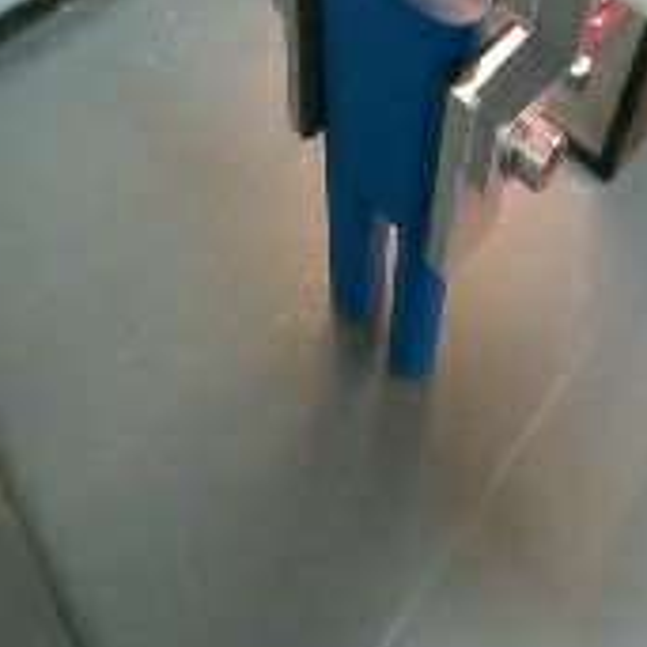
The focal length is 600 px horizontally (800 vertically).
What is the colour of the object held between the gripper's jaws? Blue
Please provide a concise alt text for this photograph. A two-pronged object is held between gripper jaws above a smooth, scratched surface.
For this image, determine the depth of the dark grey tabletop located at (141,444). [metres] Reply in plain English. From the lens, the dark grey tabletop located at (141,444) is about 0.183 m away.
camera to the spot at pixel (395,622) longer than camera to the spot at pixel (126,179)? No
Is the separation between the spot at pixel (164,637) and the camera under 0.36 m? Yes
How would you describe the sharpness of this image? The image is rather soft and slightly blurred, with little fine detail.
